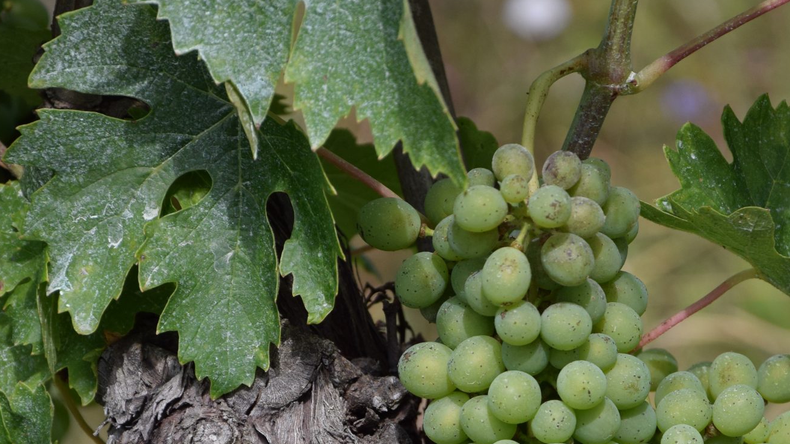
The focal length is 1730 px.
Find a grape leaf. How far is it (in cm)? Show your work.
Pixel: (139, 180)
Endpoints: (56, 38), (275, 340)
Apparent span = √((275 − 56)² + (340 − 38)²) = 373 px
Real span ≈ 9.3 cm
Distance = focal length × real span ÷ apparent span = 1730 × 9.3 ÷ 373 = 43.1 cm
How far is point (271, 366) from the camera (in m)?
0.45
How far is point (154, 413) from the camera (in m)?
0.45
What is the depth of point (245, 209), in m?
0.43
